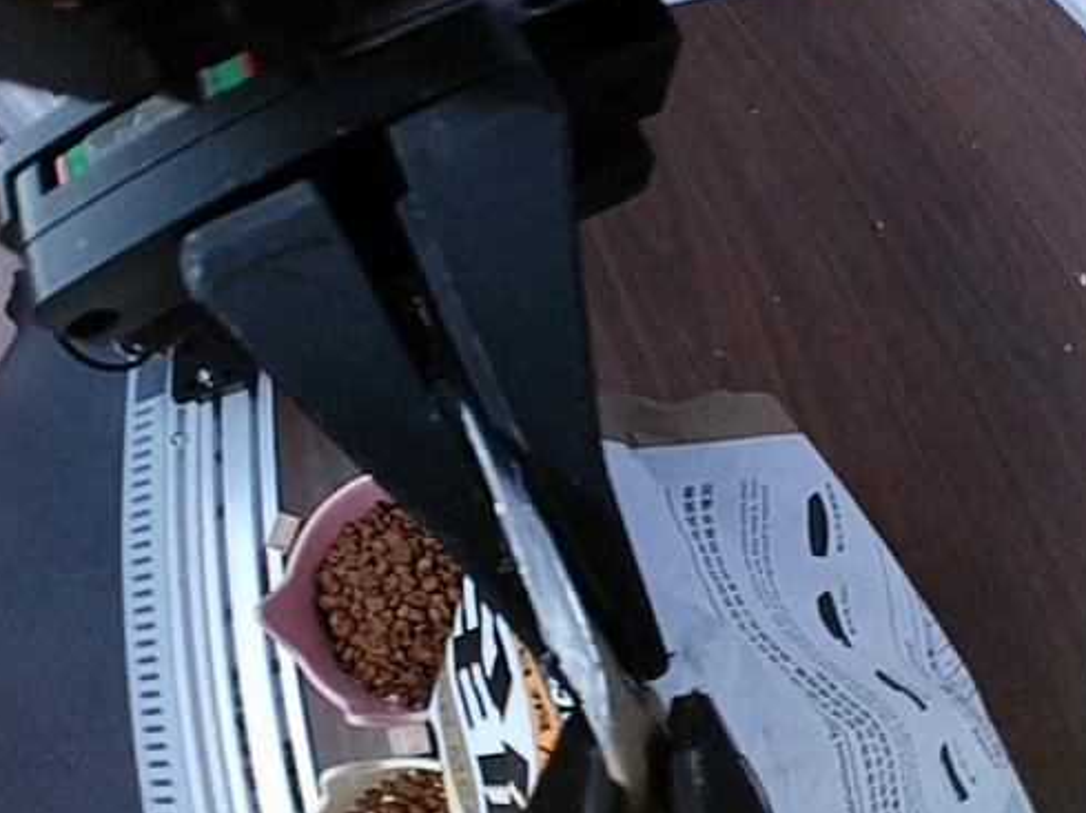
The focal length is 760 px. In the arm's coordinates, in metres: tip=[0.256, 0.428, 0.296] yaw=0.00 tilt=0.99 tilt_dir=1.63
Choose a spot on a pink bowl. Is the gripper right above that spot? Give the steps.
Pink bowl: at (289, 614)
Spot straight below the gripper: (643, 723)
Offset right in the picture ≈ -0.193 m
Offset up in the picture ≈ 0.051 m
Picture right, in the arm's axes = (cos(yaw), sin(yaw)) = (cos(0.00), sin(0.00)) = (1.000, 0.000)
Picture up, in the arm's axes = (-sin(yaw), cos(yaw)) = (0.000, 1.000)
Move = offset right × picture right + offset up × picture up = -0.193 × (1.000, 0.000) + 0.051 × (0.000, 1.000) = (-0.193, 0.051) m
New position = tip + move = (0.256, 0.428) + (-0.193, 0.051) = (0.063, 0.479) m
Distance to move = √((-0.193)² + 0.051²) = 0.200 m
Lined up (within 0.02 m)? 0.200 ≥ 0.02, so no
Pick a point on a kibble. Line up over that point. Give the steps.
Kibble: at (386, 581)
Spot straight below the gripper: (643, 723)
Offset right in the picture ≈ -0.144 m
Offset up in the picture ≈ 0.073 m
Picture right, in the arm's axes = (cos(yaw), sin(yaw)) = (cos(0.00), sin(0.00)) = (1.000, 0.000)
Picture up, in the arm's axes = (-sin(yaw), cos(yaw)) = (0.000, 1.000)
Move = offset right × picture right + offset up × picture up = -0.144 × (1.000, 0.000) + 0.073 × (0.000, 1.000) = (-0.144, 0.073) m
New position = tip + move = (0.256, 0.428) + (-0.144, 0.073) = (0.112, 0.501) m
Distance to move = √((-0.144)² + 0.073²) = 0.161 m
Lined up already (within 0.02 m)? 0.161 ≥ 0.02, so no
